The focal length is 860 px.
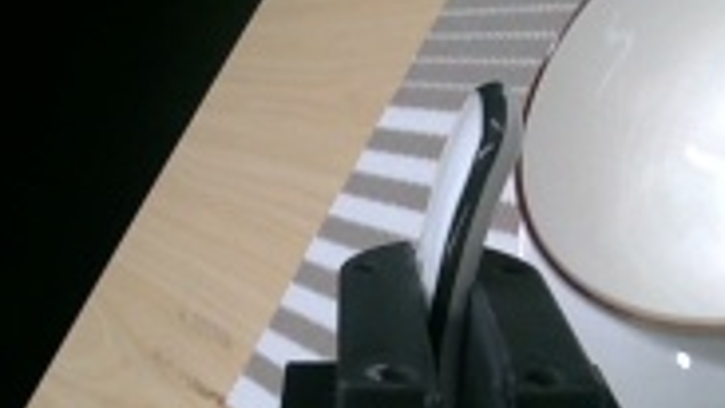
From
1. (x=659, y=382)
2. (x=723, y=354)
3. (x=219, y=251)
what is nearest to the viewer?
(x=723, y=354)

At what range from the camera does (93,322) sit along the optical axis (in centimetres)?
49.8

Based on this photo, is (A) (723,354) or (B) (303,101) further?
(B) (303,101)

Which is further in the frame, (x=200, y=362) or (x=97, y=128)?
(x=97, y=128)

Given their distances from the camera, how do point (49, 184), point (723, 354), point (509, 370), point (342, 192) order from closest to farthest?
1. point (509, 370)
2. point (723, 354)
3. point (342, 192)
4. point (49, 184)

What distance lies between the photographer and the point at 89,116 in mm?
1079

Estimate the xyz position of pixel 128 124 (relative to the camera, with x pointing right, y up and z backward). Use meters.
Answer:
(-0.301, 0.101, -1.107)

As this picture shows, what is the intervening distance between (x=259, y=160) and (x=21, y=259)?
0.71 metres

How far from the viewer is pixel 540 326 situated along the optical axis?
83mm

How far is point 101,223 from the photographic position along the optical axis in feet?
3.61

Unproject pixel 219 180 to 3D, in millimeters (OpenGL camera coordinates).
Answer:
(-79, 13, -473)

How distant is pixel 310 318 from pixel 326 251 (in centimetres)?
3.2

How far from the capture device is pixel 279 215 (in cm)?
41.2

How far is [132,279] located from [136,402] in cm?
9.0

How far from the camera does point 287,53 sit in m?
0.49

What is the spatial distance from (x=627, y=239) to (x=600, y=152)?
0.03 metres

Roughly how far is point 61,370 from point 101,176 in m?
0.63

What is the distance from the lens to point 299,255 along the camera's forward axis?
0.38m

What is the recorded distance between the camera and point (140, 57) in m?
1.11

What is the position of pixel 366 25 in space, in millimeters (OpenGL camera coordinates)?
(2, 90, -443)

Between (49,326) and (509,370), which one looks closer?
(509,370)

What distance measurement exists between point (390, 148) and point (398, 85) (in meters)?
0.04

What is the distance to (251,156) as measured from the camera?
461 mm
